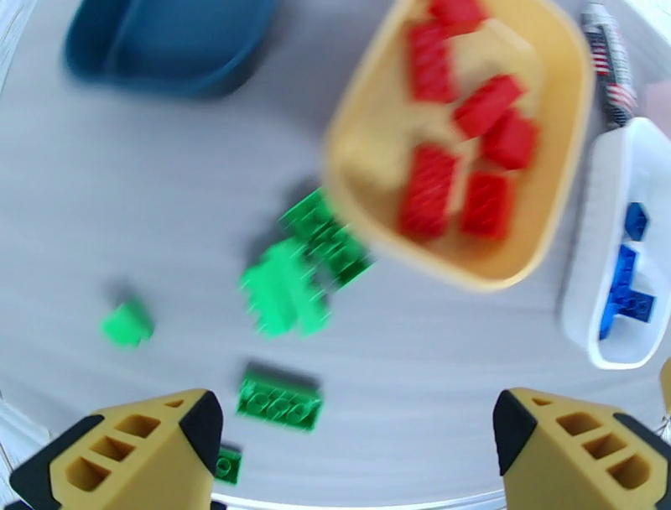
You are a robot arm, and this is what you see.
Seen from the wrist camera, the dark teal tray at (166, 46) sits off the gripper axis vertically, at 5.0 in up.
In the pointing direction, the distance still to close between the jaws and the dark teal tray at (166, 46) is 8.3 in.
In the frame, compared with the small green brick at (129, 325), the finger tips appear lower.
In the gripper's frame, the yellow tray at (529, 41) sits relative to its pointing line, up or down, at 5.4 in up.
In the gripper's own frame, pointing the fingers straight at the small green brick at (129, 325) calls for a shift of 6.3 in left and 2.5 in down.
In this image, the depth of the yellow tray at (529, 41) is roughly 9.7 in.
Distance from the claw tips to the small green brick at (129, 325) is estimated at 8.0 in.
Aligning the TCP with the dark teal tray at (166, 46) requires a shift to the left.
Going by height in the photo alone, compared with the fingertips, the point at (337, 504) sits lower.
